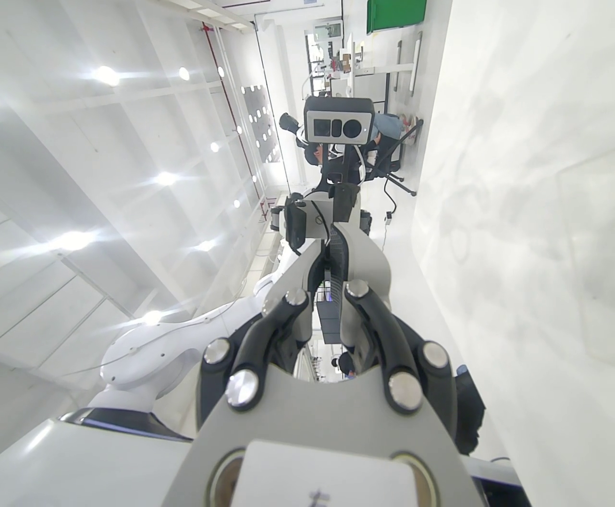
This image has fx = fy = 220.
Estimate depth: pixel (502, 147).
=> 19.4 centimetres.
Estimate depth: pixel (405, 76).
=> 228.6 centimetres.
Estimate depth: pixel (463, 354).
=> 27.4 centimetres.
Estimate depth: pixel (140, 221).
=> 363.2 centimetres.
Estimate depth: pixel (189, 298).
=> 449.9 centimetres.
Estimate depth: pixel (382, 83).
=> 287.7 centimetres.
